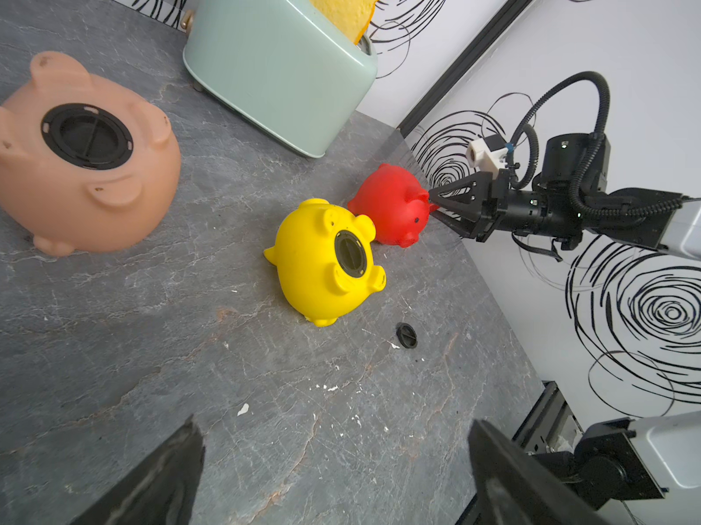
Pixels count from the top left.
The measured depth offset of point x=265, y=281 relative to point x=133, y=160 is 136 millimeters.
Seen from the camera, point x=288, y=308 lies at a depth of 322 millimeters.
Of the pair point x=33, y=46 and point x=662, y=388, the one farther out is point x=662, y=388.
